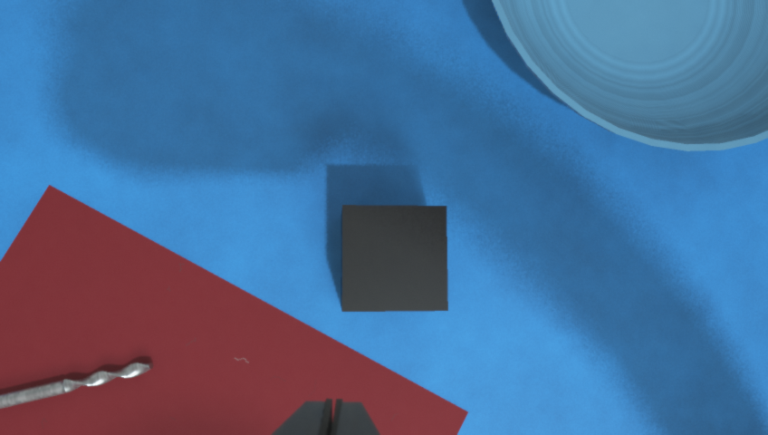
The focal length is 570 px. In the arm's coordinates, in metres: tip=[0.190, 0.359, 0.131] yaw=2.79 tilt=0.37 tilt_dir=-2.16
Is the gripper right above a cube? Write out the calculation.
Cube: at (393, 258)
Where the gripper would land: (333, 339)
Offset right in the picture ≈ 0.023 m
Offset up in the picture ≈ 0.037 m
Picture right, in the arm's axes = (cos(yaw), sin(yaw)) = (cos(2.79), sin(2.79)) = (-0.939, 0.344)
Picture up, in the arm's axes = (-sin(yaw), cos(yaw)) = (-0.344, -0.939)
Move = offset right × picture right + offset up × picture up = 0.023 × (-0.939, 0.344) + 0.037 × (-0.344, -0.939) = (-0.034, -0.027) m
Goal = tip + move = (0.190, 0.359) + (-0.034, -0.027) = (0.156, 0.332) m
Length of the move = √((-0.034)² + (-0.027)²) = 0.043 m
Lined up (within 0.02 m)? 0.043 ≥ 0.02, so no
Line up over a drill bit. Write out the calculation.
Drill bit: at (70, 385)
Where the gripper would land: (333, 339)
Offset right in the picture ≈ -0.115 m
Offset up in the picture ≈ -0.021 m
Picture right, in the arm's axes = (cos(yaw), sin(yaw)) = (cos(2.79), sin(2.79)) = (-0.939, 0.344)
Picture up, in the arm's axes = (-sin(yaw), cos(yaw)) = (-0.344, -0.939)
Move = offset right × picture right + offset up × picture up = -0.115 × (-0.939, 0.344) + (-0.021) × (-0.344, -0.939) = (0.115, -0.020) m
Goal = tip + move = (0.190, 0.359) + (0.115, -0.020) = (0.305, 0.339) m
Length of the move = √(0.115² + (-0.020)²) = 0.117 m
Lined up to begin with (within 0.02 m)? 0.117 ≥ 0.02, so no
